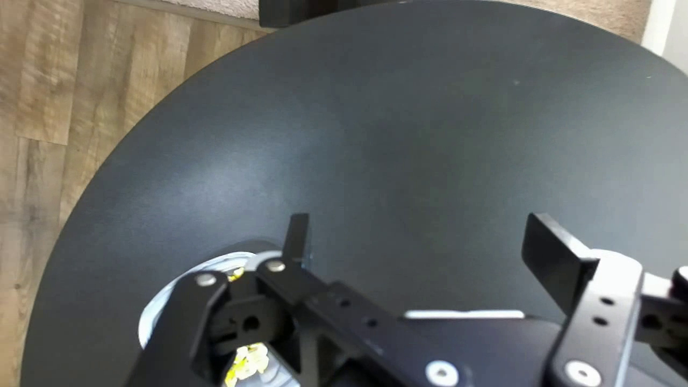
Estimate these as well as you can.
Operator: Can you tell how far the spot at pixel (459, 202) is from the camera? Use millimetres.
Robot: 483
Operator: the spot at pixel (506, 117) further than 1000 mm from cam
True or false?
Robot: false
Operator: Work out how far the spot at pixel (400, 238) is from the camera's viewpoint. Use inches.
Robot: 19.1
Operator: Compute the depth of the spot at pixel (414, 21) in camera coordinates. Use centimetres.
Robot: 46.3
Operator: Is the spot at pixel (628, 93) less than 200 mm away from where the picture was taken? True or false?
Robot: false
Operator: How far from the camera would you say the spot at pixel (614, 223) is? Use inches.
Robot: 19.2
